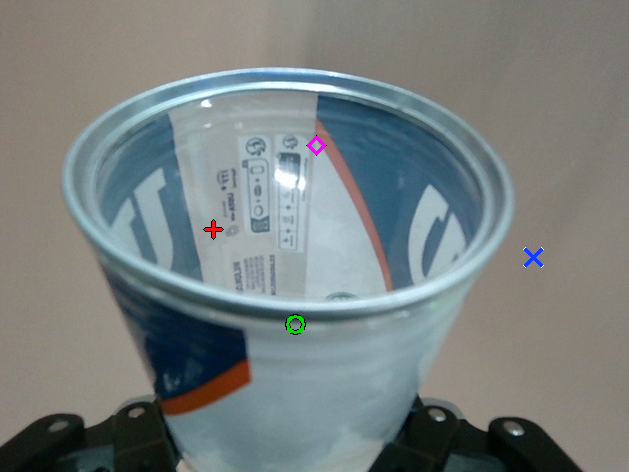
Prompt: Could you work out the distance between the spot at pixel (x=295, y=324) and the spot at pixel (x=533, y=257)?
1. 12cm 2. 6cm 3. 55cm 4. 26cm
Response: 4

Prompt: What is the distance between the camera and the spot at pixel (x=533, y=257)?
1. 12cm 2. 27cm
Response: 2

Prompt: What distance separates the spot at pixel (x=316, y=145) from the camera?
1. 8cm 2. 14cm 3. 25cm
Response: 2

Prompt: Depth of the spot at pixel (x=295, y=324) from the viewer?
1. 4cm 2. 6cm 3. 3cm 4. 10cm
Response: 2

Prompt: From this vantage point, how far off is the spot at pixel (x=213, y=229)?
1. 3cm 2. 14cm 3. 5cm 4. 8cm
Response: 2

